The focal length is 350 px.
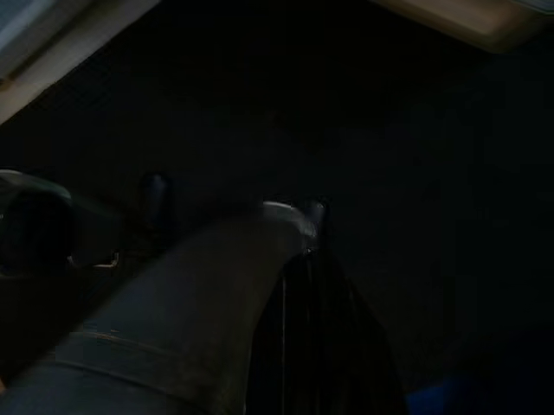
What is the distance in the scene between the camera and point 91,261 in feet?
1.267

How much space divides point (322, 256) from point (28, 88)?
0.864 m

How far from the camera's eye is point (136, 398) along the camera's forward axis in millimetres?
96

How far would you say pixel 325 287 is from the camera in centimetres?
8.3

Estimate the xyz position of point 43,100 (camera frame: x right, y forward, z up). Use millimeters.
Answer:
(-488, 730, 214)

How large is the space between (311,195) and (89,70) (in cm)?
51.3

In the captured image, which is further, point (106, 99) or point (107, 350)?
point (106, 99)

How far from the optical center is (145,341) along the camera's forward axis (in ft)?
0.351

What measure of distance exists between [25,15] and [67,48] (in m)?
0.100

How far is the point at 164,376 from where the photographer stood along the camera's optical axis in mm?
100

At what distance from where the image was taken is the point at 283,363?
6.7cm

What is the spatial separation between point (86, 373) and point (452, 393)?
0.725 m

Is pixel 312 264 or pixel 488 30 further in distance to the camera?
pixel 488 30

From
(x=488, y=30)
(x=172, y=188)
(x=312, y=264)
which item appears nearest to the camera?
(x=312, y=264)

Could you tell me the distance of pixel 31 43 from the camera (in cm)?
65.5

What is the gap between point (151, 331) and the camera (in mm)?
110

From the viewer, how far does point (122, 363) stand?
0.099 metres

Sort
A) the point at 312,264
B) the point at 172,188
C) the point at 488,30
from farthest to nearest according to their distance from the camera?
1. the point at 172,188
2. the point at 488,30
3. the point at 312,264

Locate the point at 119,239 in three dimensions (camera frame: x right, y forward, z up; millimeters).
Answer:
(-199, 440, -47)

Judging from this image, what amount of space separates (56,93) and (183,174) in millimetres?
319

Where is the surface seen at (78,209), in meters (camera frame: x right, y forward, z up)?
(-0.206, 0.363, -0.007)

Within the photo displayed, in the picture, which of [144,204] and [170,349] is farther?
[144,204]

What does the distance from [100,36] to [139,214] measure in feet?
1.187
